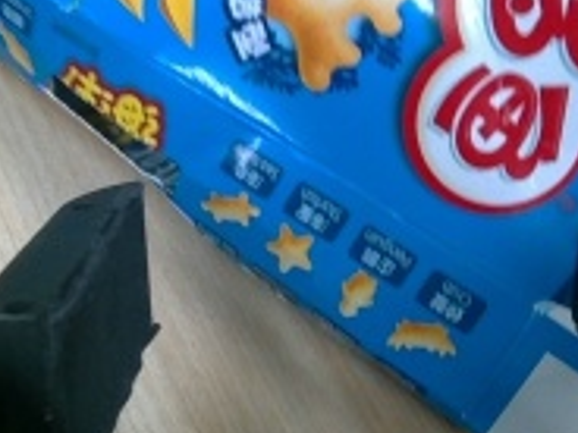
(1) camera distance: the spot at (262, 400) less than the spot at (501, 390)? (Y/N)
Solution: N
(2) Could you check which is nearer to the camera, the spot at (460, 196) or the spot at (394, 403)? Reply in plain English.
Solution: Looking at the spot at (460, 196) and the spot at (394, 403), the camera sits closer to the spot at (460, 196).
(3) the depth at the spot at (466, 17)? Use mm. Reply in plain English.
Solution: In camera coordinates, the spot at (466, 17) has a depth of 101 mm.
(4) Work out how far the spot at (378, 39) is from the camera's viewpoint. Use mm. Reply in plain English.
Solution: The picture puts the spot at (378, 39) at a depth of 103 mm.
